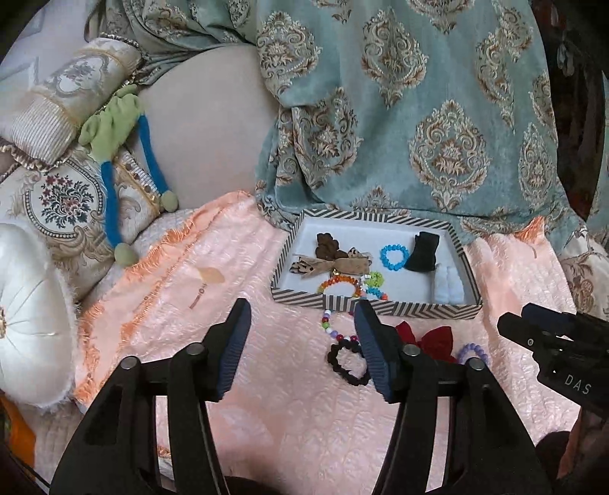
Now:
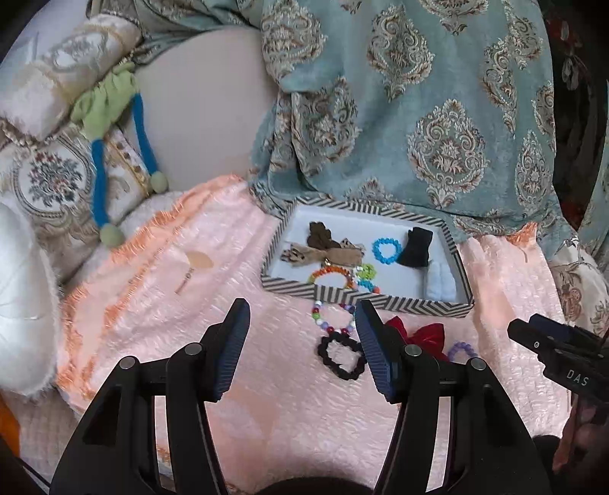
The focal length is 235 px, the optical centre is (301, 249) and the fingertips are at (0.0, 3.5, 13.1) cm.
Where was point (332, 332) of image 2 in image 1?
[341, 340]
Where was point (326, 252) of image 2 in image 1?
[334, 262]
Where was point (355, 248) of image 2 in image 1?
[362, 257]
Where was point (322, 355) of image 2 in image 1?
[332, 363]
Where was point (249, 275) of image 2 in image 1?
[260, 288]
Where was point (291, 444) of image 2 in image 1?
[302, 449]
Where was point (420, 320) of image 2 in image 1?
[427, 324]
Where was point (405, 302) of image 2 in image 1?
[412, 306]
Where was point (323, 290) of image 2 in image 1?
[332, 299]
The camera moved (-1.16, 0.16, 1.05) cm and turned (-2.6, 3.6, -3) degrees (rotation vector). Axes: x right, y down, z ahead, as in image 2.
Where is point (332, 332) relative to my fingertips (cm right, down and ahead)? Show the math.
Same point in image 1: (341, 340)
Lens distortion: too large to triangulate
Depth ≈ 29.3 cm
Right of the camera ≈ 4.0 cm
Down from the camera ≈ 10.9 cm
From the fingertips = (right, down, depth) - fingertips = (4.0, 10.9, 29.3) - (0.0, 3.5, 13.1) = (4.0, 7.4, 16.2) cm
Between the fingers? no
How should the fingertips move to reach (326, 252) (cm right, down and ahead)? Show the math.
Same point in image 1: (334, 262)
Lens distortion: small
Corrected for the turn = (334, 262) rotated by (2.6, -3.6, 3) degrees = (319, 253)
Disparity in x = 319 - 326 = -7 px, too small to triangulate
Depth ≈ 38.0 cm
Right of the camera = (x - centre x) · depth / focal length = (326 - 301) · 38.0 / 235 = 4.0 cm
Down from the camera = (y - centre y) · depth / focal length = (252 - 249) · 38.0 / 235 = 0.5 cm
From the fingertips = (right, down, depth) - fingertips = (4.0, 0.5, 38.0) - (0.0, 3.5, 13.1) = (4.0, -3.0, 24.9) cm
Between the fingers? no
